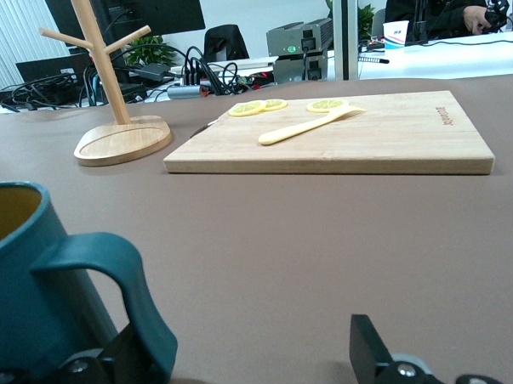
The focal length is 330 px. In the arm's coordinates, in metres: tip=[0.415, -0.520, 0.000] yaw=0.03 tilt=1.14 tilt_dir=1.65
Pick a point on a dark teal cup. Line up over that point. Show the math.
Dark teal cup: pixel (54, 314)
Spot straight below the gripper: (256, 342)
Gap right in the picture ~ -0.055 m
Gap up in the picture ~ -0.035 m, ignoring height (the point only appears above the landing spot because of the viewpoint)
Picture right, in the arm's axes = (cos(yaw), sin(yaw)) = (cos(0.03), sin(0.03)) = (1.000, 0.030)
Picture up, in the arm's axes = (-sin(yaw), cos(yaw)) = (-0.030, 1.000)
Move = gap right * picture right + gap up * picture up = -0.055 * (1.000, 0.030) + (-0.035) * (-0.030, 1.000) = (-0.054, -0.037) m
Goal = tip + move = (0.415, -0.520) + (-0.054, -0.037) = (0.361, -0.557) m
Distance to move = sqrt((-0.054)**2 + (-0.037)**2) = 0.065 m
Lined up before the move (within 0.02 m)? 0.065 >= 0.02, so no
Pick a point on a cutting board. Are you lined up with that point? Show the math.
Cutting board: pixel (418, 132)
Spot straight below the gripper: (256, 342)
Gap right in the picture ~ 0.166 m
Gap up in the picture ~ 0.223 m
Picture right, in the arm's axes = (cos(yaw), sin(yaw)) = (cos(0.03), sin(0.03)) = (1.000, 0.030)
Picture up, in the arm's axes = (-sin(yaw), cos(yaw)) = (-0.030, 1.000)
Move = gap right * picture right + gap up * picture up = 0.166 * (1.000, 0.030) + 0.223 * (-0.030, 1.000) = (0.159, 0.228) m
Goal = tip + move = (0.415, -0.520) + (0.159, 0.228) = (0.574, -0.292) m
Distance to move = sqrt(0.159**2 + 0.228**2) = 0.278 m
Lined up (within 0.02 m)? 0.278 >= 0.02, so no
